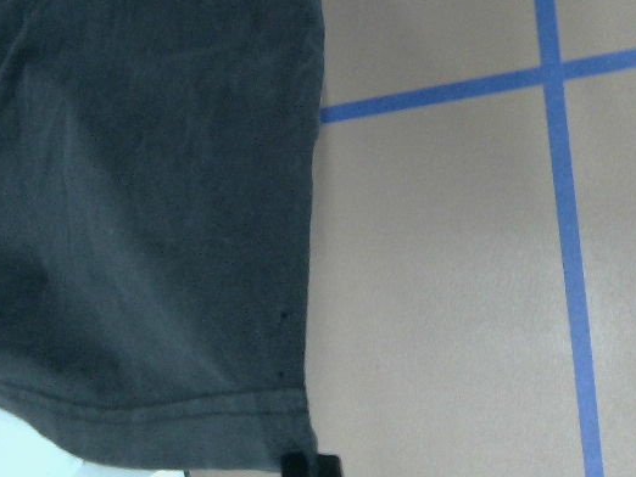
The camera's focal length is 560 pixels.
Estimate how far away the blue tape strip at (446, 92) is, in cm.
29.7
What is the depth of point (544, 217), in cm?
30.8
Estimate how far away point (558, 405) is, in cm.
32.0
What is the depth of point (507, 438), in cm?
33.1
